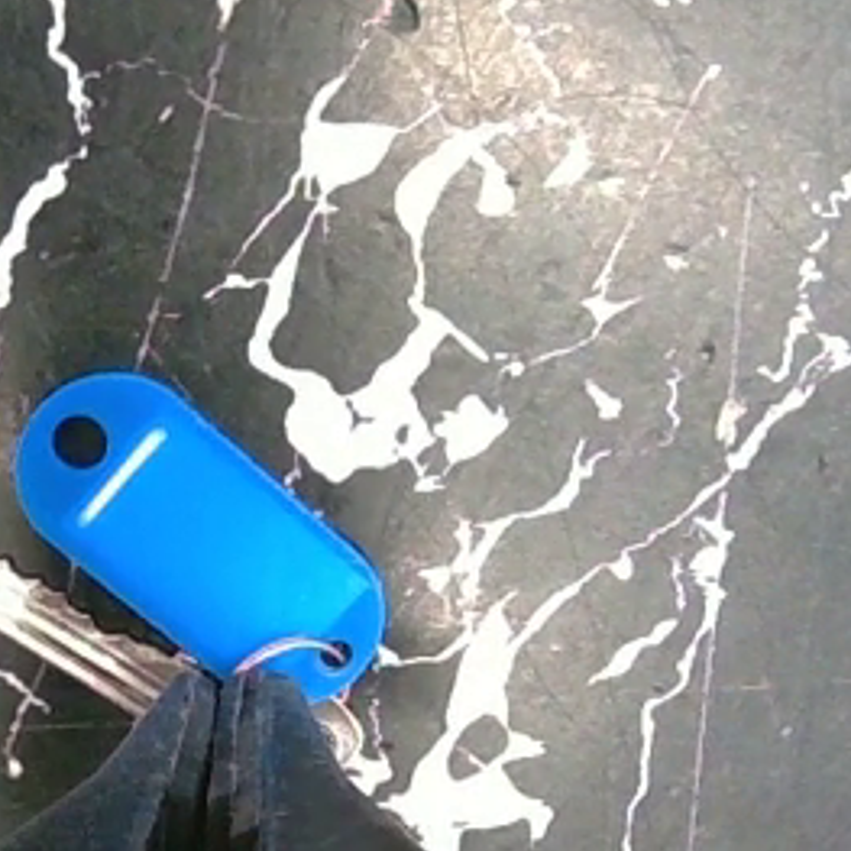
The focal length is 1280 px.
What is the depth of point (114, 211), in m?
0.14
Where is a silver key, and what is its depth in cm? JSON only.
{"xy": [118, 668], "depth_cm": 15.3}
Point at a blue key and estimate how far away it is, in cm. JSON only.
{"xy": [169, 516], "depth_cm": 13.9}
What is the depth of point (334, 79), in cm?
13.2
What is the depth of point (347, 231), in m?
0.14
